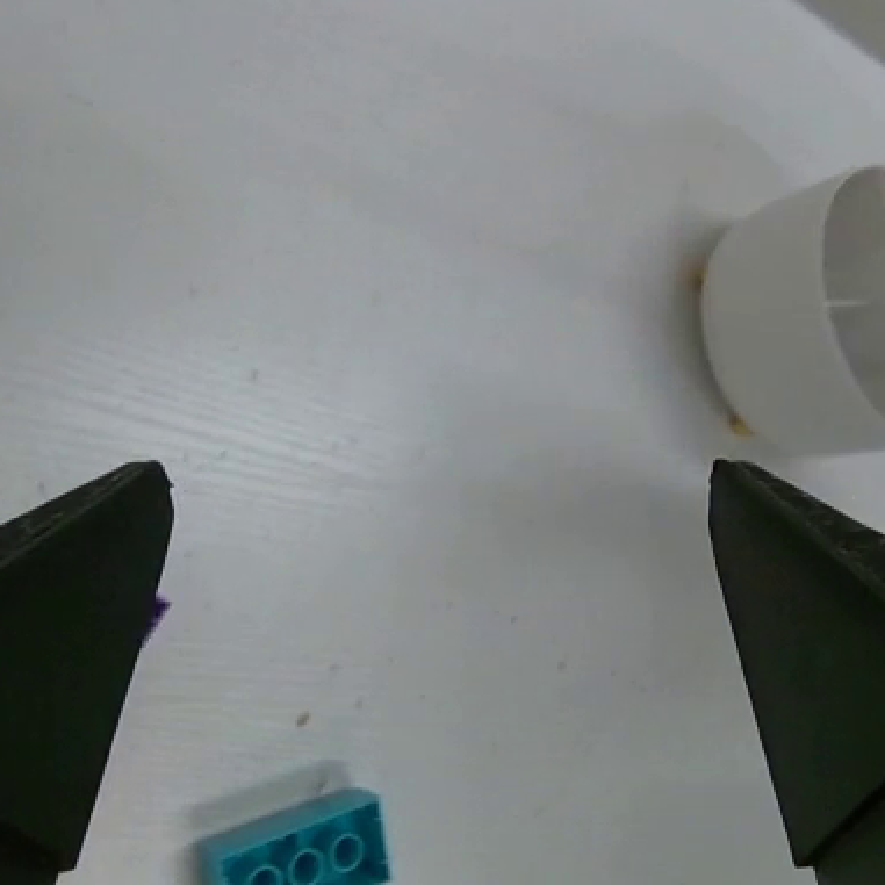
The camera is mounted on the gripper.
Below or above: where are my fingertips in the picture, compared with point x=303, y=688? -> above
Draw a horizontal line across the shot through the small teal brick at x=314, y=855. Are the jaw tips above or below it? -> above
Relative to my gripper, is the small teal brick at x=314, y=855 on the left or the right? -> left
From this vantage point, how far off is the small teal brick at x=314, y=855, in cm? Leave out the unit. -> 32.5
